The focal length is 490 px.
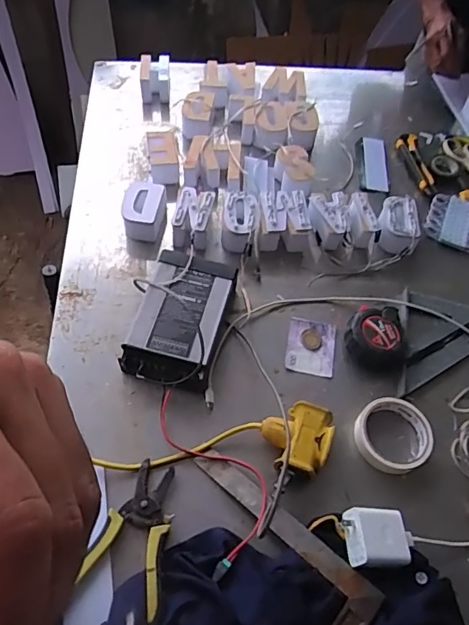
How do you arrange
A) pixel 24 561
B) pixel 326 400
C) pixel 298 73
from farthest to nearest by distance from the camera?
pixel 298 73 → pixel 326 400 → pixel 24 561

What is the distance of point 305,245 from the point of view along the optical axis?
76.7cm

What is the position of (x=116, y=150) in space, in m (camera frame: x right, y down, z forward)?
(-0.209, -0.287, 0.865)

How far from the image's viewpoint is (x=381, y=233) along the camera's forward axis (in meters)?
0.763

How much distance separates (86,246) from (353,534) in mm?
533

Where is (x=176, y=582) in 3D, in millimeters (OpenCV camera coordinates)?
(-60, 279, 504)

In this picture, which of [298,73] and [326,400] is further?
[298,73]

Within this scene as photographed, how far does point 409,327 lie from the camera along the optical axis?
0.698 meters

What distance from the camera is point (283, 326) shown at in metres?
0.700

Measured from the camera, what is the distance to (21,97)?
5.976ft

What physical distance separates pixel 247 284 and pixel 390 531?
1.245 ft

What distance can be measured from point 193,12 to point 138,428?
4.902 ft

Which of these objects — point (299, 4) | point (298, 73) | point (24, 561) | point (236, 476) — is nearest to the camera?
point (24, 561)

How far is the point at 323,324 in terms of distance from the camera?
0.702 meters

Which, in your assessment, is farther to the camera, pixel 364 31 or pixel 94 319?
pixel 364 31

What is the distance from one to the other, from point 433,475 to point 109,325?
0.460 m

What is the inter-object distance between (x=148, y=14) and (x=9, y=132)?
0.711 meters

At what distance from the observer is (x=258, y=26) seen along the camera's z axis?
1.614m

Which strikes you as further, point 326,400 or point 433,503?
point 326,400

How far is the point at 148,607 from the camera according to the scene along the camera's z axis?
48.6cm

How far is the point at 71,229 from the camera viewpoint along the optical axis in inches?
29.64

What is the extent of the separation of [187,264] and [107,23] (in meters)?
1.353

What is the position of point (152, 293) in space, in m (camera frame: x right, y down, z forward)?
(-0.112, -0.025, 0.665)
